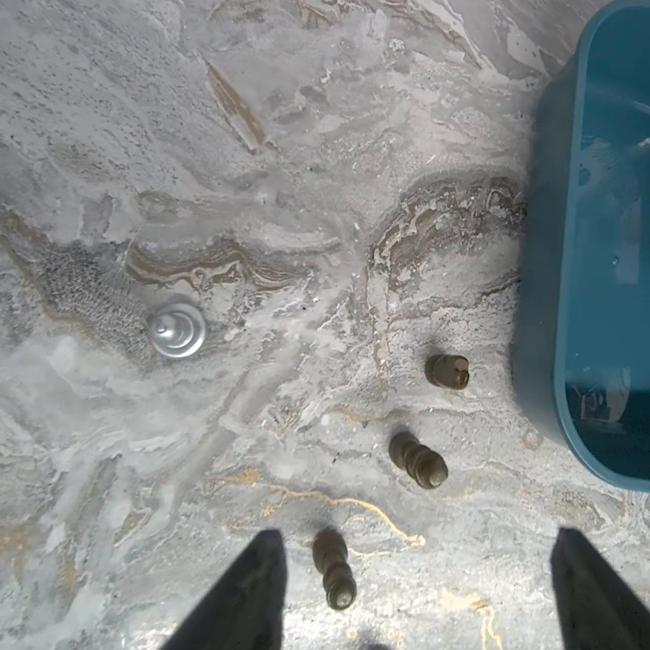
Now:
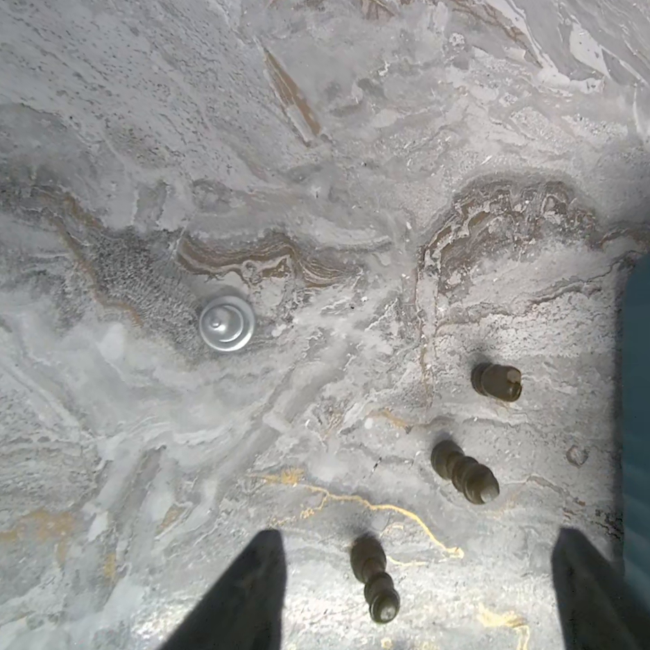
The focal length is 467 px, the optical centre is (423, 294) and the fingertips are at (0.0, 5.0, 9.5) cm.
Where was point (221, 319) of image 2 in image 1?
[166, 325]
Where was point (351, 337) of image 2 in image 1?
[304, 337]
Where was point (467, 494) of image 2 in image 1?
[418, 480]
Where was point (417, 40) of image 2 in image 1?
[357, 47]
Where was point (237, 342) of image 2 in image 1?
[188, 348]
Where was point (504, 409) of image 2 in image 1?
[459, 398]
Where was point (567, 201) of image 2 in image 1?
[511, 195]
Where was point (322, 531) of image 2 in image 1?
[284, 527]
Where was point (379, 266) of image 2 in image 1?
[329, 267]
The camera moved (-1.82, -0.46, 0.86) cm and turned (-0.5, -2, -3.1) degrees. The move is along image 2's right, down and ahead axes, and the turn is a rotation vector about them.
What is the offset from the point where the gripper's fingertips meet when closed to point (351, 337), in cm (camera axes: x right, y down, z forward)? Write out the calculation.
Same point in image 1: (304, 337)
Lens distortion: small
Corrected for the turn = (304, 337) rotated by (0.5, 2, 3.1) degrees = (319, 327)
Shift in x = 319 − 351 = -32 px
Pixels from centre = 319 − 423 = -104 px
Depth = (focal length × move right − pixels from centre × move ahead) ÷ shift = (467 × (-1.82) − (-104) × 0.86) ÷ (-32) = (-849.94 − (-89.44)) ÷ (-32) = -760.5 ÷ (-32) = 23.8 cm
Right of the camera = (x − centre x) × depth ÷ focal length = (351 − 423) × 23.8 ÷ 467 = -3.7 cm
Down from the camera = (y − centre y) × depth ÷ focal length = (337 − 294) × 23.8 ÷ 467 = 2.2 cm
From the fingertips = (right, down, depth) − fingertips = (-3.7, 2.2, 23.8) − (0.0, 5.0, 9.5) = (-3.7, -2.8, 14.3) cm
Is that point where the fingertips would close? no
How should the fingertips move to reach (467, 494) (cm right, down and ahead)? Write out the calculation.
Same point in image 1: (418, 480)
Lens distortion: small
Corrected for the turn = (418, 480) rotated by (0.5, 2, 3.1) degrees = (424, 475)
Shift in x = 424 − 467 = -43 px
Pixels from centre = 424 − 423 = 1 px
Depth = (focal length × move right − pixels from centre × move ahead) ÷ shift = (467 × (-1.82) − 1 × 0.86) ÷ (-43) = (-849.94 − 0.86) ÷ (-43) = -850.8 ÷ (-43) = 19.8 cm
Right of the camera ≈ 1.9 cm
Down from the camera ≈ 8.0 cm
From the fingertips = (right, down, depth) − fingertips = (1.9, 8.0, 19.8) − (0.0, 5.0, 9.5) = (1.9, 3.0, 10.3) cm
Is that point where the fingertips would close? no
